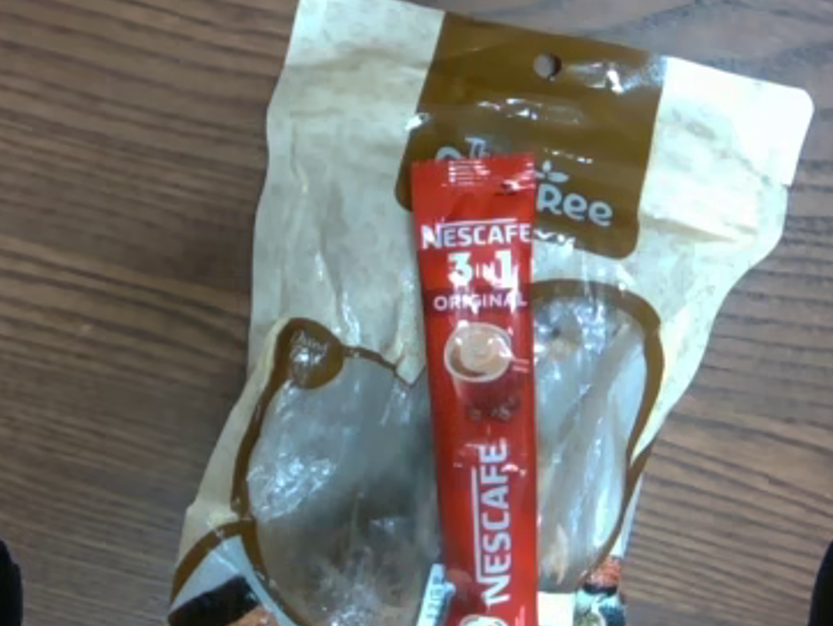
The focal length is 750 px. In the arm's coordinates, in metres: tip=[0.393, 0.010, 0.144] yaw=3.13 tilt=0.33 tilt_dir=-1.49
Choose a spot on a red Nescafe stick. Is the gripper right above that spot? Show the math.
Red Nescafe stick: at (470, 192)
Going straight down, the gripper lands at: (415, 379)
Gap right in the image ≈ 0.015 m
Gap up in the image ≈ 0.053 m
Image right, in the arm's axes = (cos(yaw), sin(yaw)) = (cos(3.13), sin(3.13)) = (-1.000, 0.012)
Image up, in the arm's axes = (-sin(yaw), cos(yaw)) = (-0.012, -1.000)
Move = gap right * image right + gap up * image up = 0.015 * (-1.000, 0.012) + 0.053 * (-0.012, -1.000) = (-0.016, -0.053) m
Goal = tip + move = (0.393, 0.010) + (-0.016, -0.053) = (0.377, -0.043) m
Length of the move = sqrt((-0.016)^2 + (-0.053)^2) = 0.055 m
Lined up (within 0.02 m)? 0.055 >= 0.02, so no
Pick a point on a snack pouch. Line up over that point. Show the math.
Snack pouch: at (659, 139)
Going straight down, the gripper lands at: (415, 379)
Gap right in the image ≈ 0.071 m
Gap up in the image ≈ 0.070 m
Image right, in the arm's axes = (cos(yaw), sin(yaw)) = (cos(3.13), sin(3.13)) = (-1.000, 0.012)
Image up, in the arm's axes = (-sin(yaw), cos(yaw)) = (-0.012, -1.000)
Move = gap right * image right + gap up * image up = 0.071 * (-1.000, 0.012) + 0.070 * (-0.012, -1.000) = (-0.072, -0.069) m
Goal = tip + move = (0.393, 0.010) + (-0.072, -0.069) = (0.321, -0.059) m
Length of the move = sqrt((-0.072)^2 + (-0.069)^2) = 0.100 m
Lined up before the move (within 0.02 m)? 0.100 >= 0.02, so no
